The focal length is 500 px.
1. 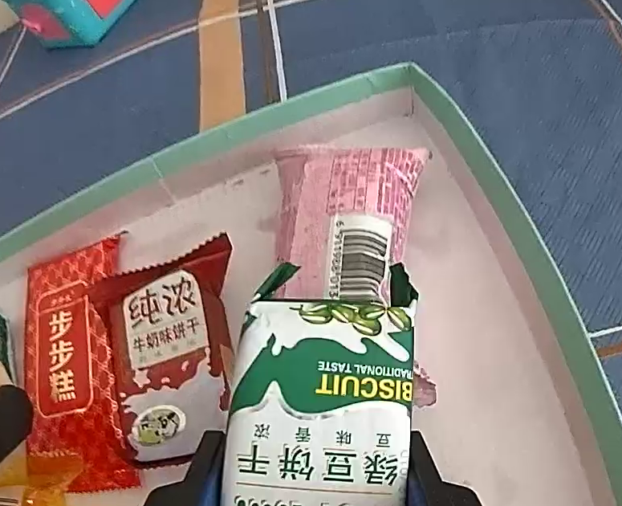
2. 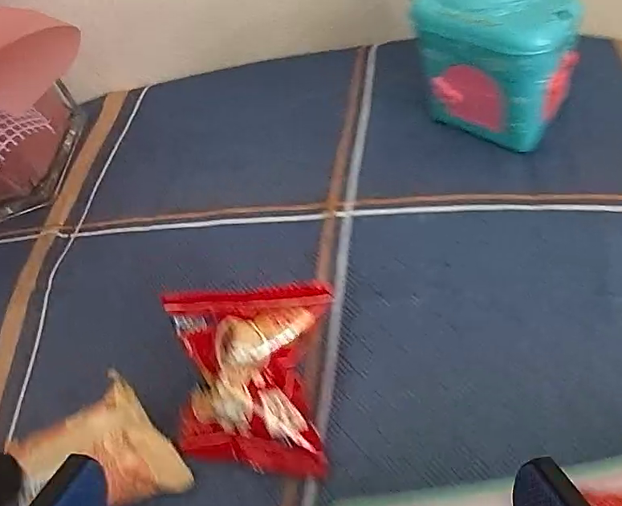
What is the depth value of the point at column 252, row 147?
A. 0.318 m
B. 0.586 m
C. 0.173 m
A
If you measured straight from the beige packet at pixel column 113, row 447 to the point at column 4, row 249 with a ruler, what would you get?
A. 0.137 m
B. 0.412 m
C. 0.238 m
C
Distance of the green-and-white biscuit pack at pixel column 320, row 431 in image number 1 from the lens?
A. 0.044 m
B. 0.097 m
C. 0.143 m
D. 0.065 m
B
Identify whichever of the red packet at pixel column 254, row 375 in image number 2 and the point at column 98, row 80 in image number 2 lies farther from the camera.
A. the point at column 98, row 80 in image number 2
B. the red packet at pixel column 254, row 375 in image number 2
A
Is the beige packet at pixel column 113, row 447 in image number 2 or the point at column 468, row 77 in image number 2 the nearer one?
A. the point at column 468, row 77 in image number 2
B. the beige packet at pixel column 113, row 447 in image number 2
B
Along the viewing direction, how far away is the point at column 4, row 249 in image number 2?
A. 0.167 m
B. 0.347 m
B
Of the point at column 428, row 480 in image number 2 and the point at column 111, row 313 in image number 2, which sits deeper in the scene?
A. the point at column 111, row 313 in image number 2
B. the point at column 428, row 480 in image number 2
A
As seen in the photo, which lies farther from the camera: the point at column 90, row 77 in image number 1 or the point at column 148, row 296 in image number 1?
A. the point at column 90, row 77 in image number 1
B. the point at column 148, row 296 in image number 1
A
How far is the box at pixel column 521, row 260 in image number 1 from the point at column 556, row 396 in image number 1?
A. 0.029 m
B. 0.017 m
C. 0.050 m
C
